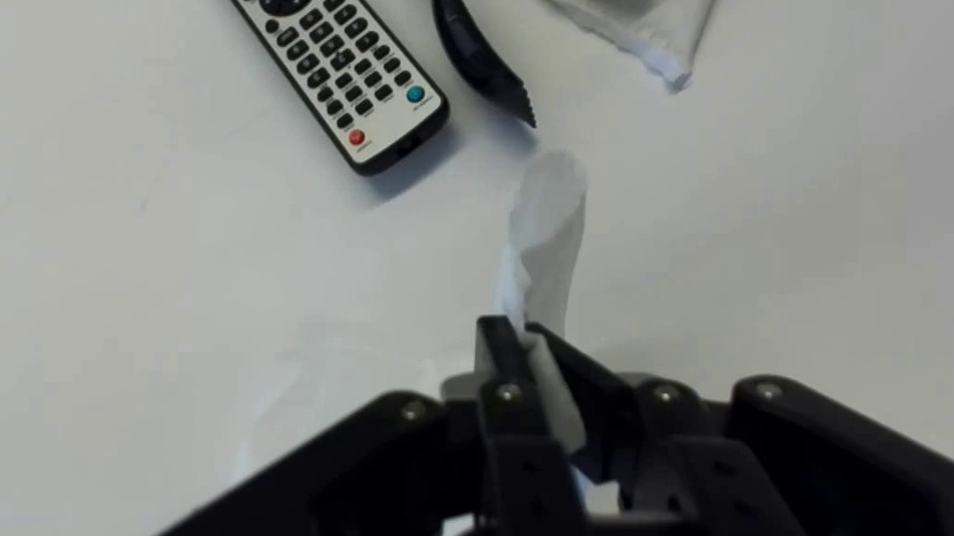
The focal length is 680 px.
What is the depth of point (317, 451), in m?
0.11
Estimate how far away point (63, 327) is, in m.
0.34
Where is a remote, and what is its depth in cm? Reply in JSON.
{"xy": [375, 100], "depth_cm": 30.6}
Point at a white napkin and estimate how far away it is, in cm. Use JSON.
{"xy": [648, 17], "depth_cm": 29.5}
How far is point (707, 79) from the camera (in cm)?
28.7
